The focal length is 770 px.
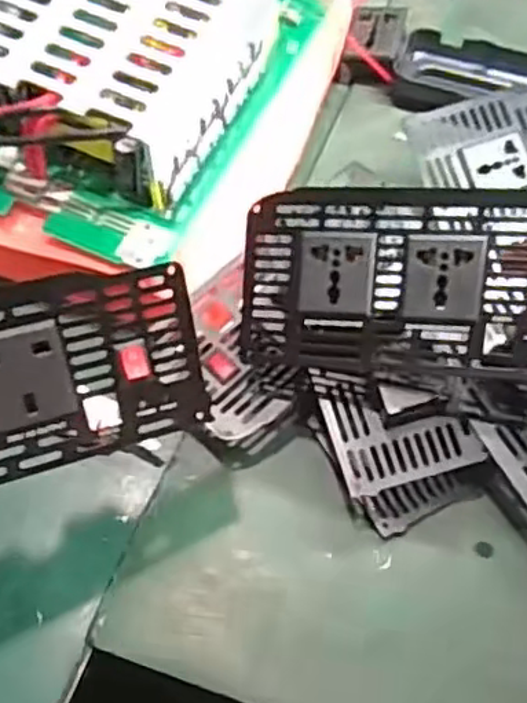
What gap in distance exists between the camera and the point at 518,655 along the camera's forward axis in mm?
397

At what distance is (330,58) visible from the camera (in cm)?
58.9

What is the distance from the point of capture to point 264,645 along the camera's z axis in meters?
0.41

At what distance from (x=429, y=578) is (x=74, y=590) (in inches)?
8.13

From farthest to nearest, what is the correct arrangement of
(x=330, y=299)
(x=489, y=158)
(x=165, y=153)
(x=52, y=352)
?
1. (x=489, y=158)
2. (x=165, y=153)
3. (x=330, y=299)
4. (x=52, y=352)

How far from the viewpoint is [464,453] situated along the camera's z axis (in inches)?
16.79

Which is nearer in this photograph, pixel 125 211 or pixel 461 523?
pixel 461 523

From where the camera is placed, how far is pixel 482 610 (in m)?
0.41

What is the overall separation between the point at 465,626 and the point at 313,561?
0.10 m

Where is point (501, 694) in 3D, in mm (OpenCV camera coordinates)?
(132, 188, 389)

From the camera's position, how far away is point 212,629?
0.41 meters

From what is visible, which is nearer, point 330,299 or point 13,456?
point 13,456

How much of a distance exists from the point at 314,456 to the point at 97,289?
6.95 inches

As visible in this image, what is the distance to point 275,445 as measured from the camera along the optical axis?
0.47m

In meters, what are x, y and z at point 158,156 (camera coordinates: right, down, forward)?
(-0.058, -0.103, 0.469)

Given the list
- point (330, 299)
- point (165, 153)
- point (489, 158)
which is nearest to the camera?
point (330, 299)

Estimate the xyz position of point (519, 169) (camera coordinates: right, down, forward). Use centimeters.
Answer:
(16.2, -10.7, 51.9)

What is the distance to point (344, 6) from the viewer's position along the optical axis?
0.60 metres

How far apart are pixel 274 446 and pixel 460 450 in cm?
11.3

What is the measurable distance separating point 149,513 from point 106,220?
175mm

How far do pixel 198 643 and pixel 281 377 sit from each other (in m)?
0.16

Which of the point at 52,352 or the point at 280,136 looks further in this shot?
the point at 280,136

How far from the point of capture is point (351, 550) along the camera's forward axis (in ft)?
1.42
